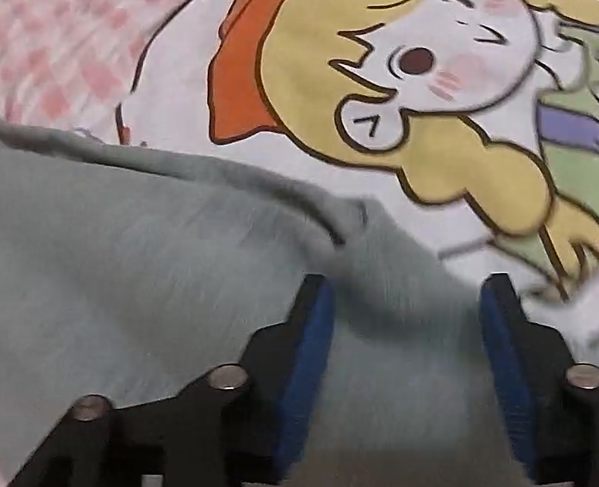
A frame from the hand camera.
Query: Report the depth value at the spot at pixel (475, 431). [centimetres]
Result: I'd estimate 12.6 centimetres.
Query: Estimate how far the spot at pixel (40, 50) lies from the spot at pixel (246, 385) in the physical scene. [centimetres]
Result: ~34.1 centimetres
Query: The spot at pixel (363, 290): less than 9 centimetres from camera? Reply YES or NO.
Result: NO
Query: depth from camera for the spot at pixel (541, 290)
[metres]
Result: That's 0.141 metres.
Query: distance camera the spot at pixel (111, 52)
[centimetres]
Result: Its depth is about 28.0 centimetres.
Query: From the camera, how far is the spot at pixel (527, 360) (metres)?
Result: The spot at pixel (527, 360) sits about 0.081 metres away.
